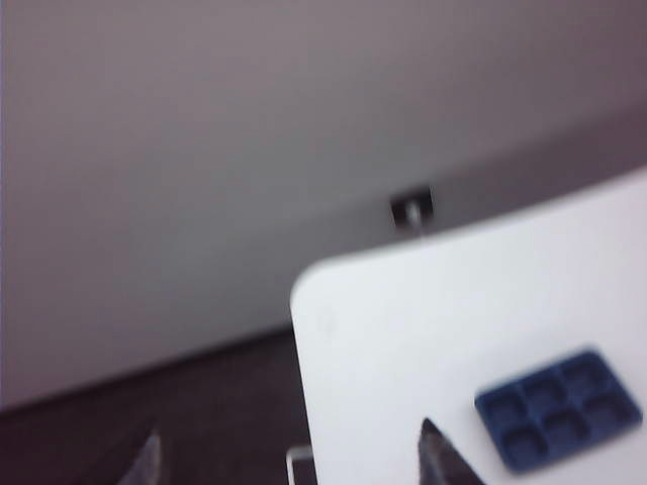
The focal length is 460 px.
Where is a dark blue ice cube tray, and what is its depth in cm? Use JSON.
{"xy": [551, 413], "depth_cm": 36.9}
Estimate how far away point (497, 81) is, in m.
0.769
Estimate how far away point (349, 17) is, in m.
0.654
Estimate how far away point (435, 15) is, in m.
0.668
